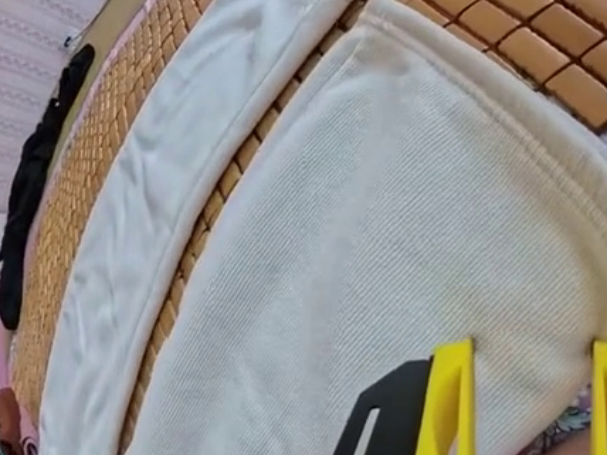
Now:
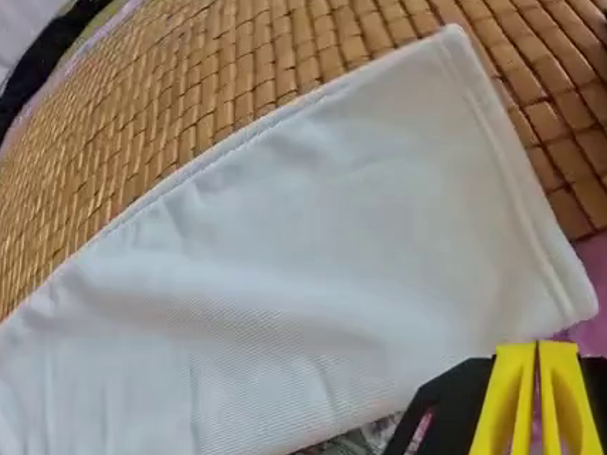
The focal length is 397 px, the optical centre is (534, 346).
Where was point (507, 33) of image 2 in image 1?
out of view
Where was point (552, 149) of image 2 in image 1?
out of view
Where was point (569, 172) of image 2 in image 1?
out of view
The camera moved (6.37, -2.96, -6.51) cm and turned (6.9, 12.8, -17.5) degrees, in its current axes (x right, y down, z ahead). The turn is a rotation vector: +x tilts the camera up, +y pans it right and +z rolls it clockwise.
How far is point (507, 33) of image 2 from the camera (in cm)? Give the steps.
Same point in image 1: out of view, so can't triangulate
Estimated depth ≈ 27.5 cm
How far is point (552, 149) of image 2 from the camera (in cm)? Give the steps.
Same point in image 1: out of view, so can't triangulate
Estimated depth ≈ 25.8 cm
